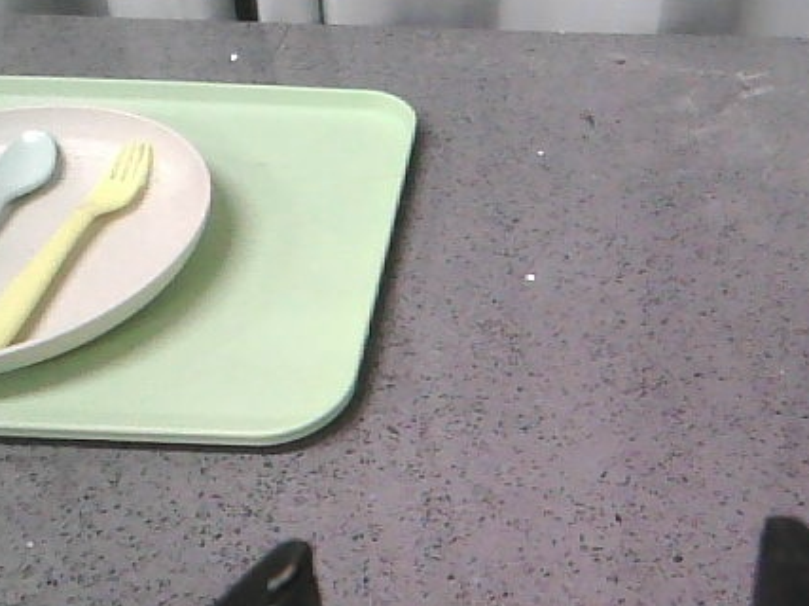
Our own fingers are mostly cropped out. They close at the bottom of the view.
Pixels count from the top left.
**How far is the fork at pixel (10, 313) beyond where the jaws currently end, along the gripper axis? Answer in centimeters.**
Still 29.7 cm.

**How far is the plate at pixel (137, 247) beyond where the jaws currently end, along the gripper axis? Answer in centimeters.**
Still 35.1 cm.

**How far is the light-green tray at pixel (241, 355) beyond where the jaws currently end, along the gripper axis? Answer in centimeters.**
Still 28.2 cm.

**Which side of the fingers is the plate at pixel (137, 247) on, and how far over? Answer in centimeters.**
19.9 cm to the left, more or less.

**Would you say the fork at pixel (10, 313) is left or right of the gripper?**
Easy: left.

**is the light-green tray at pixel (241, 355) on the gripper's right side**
No.

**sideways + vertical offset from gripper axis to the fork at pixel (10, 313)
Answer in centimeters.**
The in-plane displacement from the gripper axis to the fork at pixel (10, 313) amounts to 23.6 cm to the left and 6.4 cm down.

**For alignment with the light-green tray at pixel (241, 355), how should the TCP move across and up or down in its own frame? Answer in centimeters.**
The gripper should go 13.1 cm to the left and 7.7 cm down.

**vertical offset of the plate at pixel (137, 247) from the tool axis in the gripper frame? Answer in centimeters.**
The up/down offset of the plate at pixel (137, 247) from the tool axis, in gripper coordinates, is 4.7 cm down.

